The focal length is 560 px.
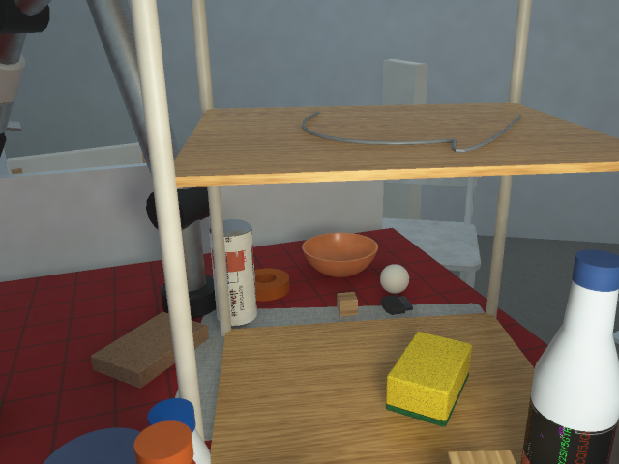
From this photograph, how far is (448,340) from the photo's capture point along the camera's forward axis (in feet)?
1.99

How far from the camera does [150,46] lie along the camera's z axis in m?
0.33

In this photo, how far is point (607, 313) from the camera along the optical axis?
35.8 cm

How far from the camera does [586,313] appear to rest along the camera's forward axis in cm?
36.1

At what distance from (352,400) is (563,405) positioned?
249 mm

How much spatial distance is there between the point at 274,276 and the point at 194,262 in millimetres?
138

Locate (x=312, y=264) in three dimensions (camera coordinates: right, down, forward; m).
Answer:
(0.005, 0.050, 0.859)

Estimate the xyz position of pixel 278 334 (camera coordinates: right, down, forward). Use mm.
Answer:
(-39, 129, 706)

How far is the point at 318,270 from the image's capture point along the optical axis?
862mm

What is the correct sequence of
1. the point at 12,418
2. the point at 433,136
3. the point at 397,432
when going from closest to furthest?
the point at 433,136, the point at 397,432, the point at 12,418

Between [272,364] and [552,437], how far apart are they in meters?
0.34

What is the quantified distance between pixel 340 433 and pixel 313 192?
0.60 m

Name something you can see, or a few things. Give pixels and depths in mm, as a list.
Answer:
- bowl (339, 251): 932 mm
- box (143, 352): 653 mm

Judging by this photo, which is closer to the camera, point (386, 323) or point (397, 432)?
point (397, 432)

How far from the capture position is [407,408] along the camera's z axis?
0.55 meters

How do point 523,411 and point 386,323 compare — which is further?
point 386,323

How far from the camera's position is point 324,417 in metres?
0.56

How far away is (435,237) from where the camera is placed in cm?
208.2
